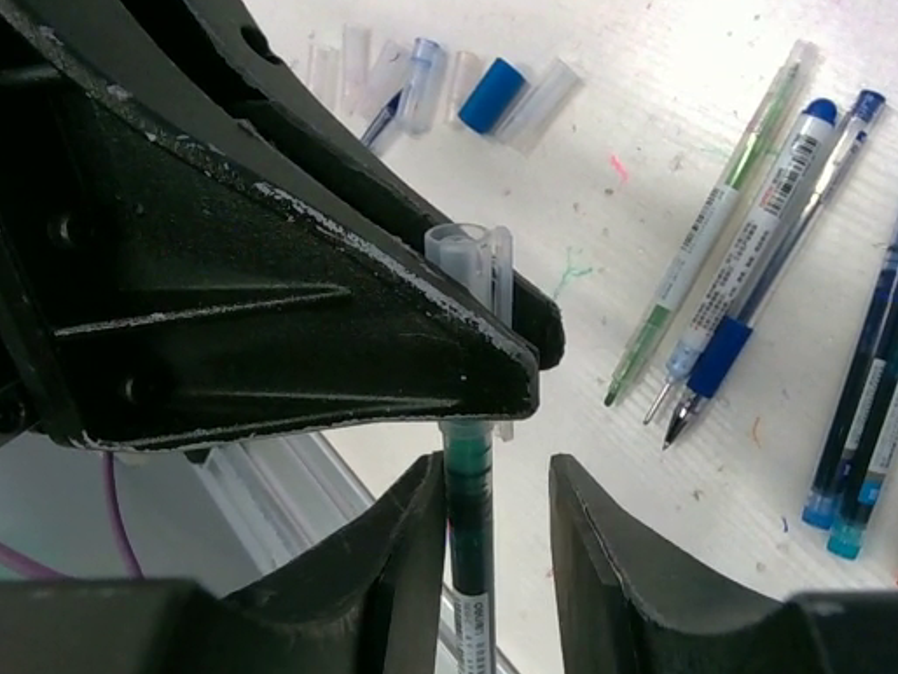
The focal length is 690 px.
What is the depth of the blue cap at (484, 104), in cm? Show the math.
Physical size: about 3.1 cm
Endpoints: (468, 127), (512, 68)
Size in the image = sqrt((512 - 468)^2 + (127 - 68)^2) = 74 px
Depth = focal length * physical size / size in the image = 690 * 3.1 / 74 = 28.9 cm
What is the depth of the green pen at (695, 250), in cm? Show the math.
Physical size: about 14.5 cm
Endpoints: (609, 405), (811, 46)
Size in the image = sqrt((811 - 609)^2 + (405 - 46)^2) = 412 px
Depth = focal length * physical size / size in the image = 690 * 14.5 / 412 = 24.3 cm
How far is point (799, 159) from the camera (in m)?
0.224
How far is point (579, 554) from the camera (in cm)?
9.5
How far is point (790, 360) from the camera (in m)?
0.233
